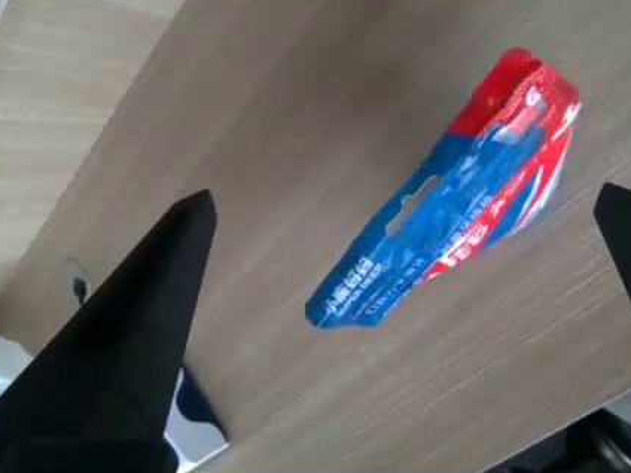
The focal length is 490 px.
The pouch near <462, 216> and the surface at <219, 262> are 0.32 m apart.
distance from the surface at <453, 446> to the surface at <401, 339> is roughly 0.09 m
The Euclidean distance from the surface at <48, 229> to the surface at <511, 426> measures 0.54 m.
